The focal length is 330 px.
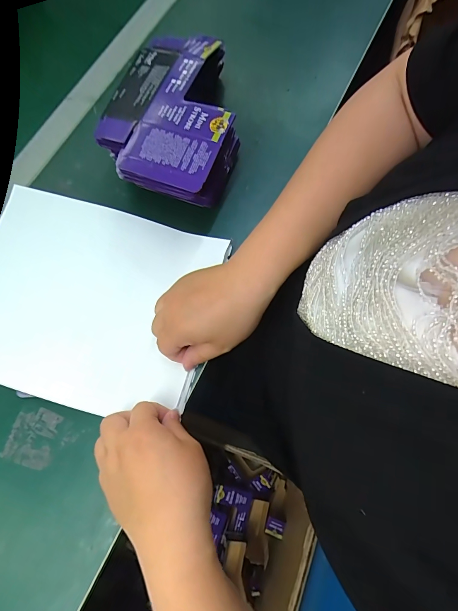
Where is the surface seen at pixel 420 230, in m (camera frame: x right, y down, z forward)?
(0.115, -0.045, 0.196)

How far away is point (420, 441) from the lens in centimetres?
15.6

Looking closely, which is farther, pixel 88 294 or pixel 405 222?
pixel 88 294

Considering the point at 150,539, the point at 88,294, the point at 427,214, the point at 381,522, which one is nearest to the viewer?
the point at 381,522

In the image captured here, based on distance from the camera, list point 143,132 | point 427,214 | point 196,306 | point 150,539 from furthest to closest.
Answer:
point 143,132
point 196,306
point 150,539
point 427,214

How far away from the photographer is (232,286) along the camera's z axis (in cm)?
28.1

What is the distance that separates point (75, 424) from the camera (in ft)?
1.066

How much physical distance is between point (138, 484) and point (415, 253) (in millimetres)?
245

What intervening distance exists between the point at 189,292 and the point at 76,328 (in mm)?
255

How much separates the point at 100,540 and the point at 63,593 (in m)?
0.049

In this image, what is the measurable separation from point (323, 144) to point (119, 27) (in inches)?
17.23

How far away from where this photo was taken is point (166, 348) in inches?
12.38

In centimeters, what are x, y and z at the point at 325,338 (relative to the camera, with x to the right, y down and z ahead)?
(6.2, 2.2, 21.3)

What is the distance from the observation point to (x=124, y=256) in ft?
1.454

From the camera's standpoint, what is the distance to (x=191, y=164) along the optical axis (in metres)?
0.324

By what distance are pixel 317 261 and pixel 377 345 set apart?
95 mm

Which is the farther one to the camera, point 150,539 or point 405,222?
point 150,539

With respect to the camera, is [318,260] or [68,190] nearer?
[318,260]

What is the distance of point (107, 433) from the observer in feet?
0.928

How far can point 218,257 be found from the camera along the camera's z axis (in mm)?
389

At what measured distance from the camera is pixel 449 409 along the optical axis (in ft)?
0.506

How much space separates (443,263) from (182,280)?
8.57 inches

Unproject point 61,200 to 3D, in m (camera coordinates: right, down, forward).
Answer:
(-0.197, -0.124, 0.385)
